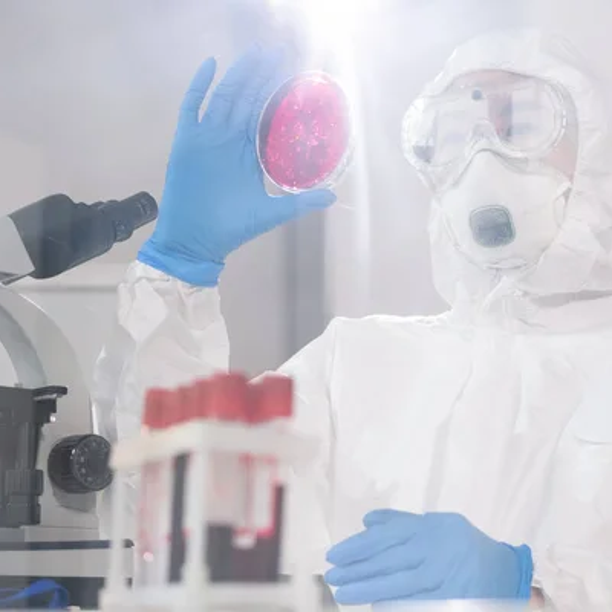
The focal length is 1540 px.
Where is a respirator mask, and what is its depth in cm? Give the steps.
Position in the image: (493, 164)
Edges: (475, 72), (516, 268)
Size in pixels = √((516 − 475)² + (268 − 72)²) = 200 px
Actual size ≈ 17.1 cm
Depth = focal length × actual size ÷ size in pixels = 1540 × 17.1 ÷ 200 = 131.7 cm
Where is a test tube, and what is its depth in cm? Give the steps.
Position in the image: (150, 498)
Edges: (147, 585), (155, 389)
Size in pixels = √((155 − 147)² + (585 − 389)²) = 196 px
Actual size ≈ 11.5 cm
Depth = focal length × actual size ÷ size in pixels = 1540 × 11.5 ÷ 196 = 90.4 cm
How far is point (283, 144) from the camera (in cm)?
126.5
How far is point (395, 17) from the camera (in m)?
1.552
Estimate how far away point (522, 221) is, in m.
1.308
